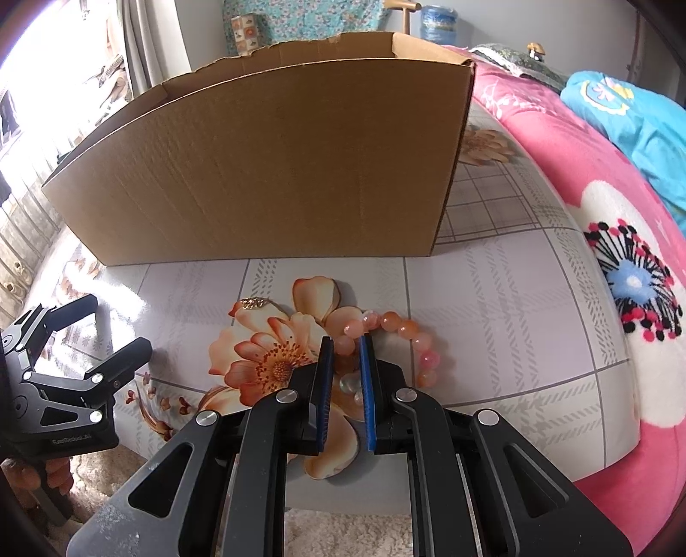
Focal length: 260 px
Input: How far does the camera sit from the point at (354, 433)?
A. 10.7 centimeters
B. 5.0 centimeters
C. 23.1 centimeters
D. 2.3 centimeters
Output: A.
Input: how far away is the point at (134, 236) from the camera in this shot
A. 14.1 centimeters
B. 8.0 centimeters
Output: A.
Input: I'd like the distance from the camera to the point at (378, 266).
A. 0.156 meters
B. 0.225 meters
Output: A.
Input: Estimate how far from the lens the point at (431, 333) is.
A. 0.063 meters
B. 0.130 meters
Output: B.
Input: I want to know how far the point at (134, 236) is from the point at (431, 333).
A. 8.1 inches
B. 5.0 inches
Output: A.
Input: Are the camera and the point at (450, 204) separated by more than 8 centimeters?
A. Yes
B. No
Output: A.
